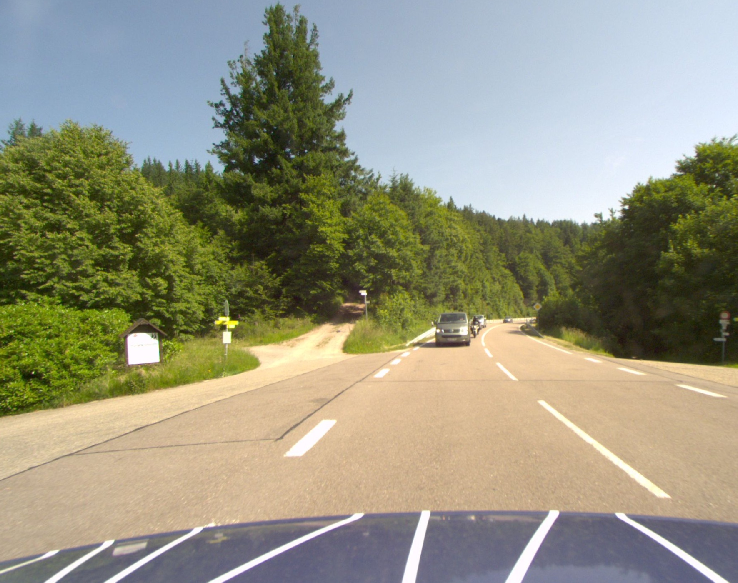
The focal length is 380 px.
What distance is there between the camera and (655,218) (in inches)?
1094

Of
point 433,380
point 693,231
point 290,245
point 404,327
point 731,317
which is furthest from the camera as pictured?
point 290,245

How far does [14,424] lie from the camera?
40.0 feet

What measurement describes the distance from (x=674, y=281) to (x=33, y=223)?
98.1ft

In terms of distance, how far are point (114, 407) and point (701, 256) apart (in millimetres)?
25430

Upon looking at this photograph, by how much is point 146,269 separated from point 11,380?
10.7m

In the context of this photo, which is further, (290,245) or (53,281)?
(290,245)

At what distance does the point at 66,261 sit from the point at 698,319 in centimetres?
2939

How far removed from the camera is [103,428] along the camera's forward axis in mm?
8361

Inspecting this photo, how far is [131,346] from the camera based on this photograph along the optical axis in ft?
52.9

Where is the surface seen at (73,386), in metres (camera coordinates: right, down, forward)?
(-9.51, 3.22, 14.01)

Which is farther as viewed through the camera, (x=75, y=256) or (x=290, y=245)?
(x=290, y=245)

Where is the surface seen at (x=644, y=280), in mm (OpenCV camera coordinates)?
(21876, -967, 27070)

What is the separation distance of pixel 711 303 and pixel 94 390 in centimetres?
2635

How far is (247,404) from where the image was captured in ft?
28.3

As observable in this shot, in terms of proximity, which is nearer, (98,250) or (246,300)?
(98,250)

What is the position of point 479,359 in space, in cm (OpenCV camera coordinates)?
(462, 276, 1479)

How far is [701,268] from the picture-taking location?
58.0 feet

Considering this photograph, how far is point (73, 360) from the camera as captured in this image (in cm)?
1434

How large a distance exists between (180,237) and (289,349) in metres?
8.70

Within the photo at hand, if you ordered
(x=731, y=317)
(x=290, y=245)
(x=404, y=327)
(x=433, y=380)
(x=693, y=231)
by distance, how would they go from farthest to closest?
(x=290, y=245) > (x=404, y=327) > (x=693, y=231) > (x=731, y=317) > (x=433, y=380)

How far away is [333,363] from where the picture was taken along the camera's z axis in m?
16.7

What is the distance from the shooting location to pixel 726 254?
674 inches
